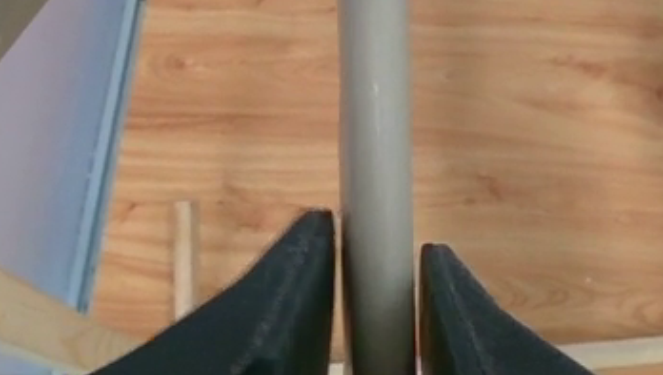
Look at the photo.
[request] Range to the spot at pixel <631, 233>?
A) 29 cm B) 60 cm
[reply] B)
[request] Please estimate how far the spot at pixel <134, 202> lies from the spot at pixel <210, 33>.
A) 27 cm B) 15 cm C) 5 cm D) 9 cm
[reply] B)
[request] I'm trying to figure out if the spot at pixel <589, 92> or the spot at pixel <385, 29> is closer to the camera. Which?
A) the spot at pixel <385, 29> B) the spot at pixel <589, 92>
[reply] A)
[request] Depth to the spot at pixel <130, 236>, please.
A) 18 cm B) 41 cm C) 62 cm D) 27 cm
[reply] C)
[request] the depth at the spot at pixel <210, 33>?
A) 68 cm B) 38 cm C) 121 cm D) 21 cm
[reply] A)
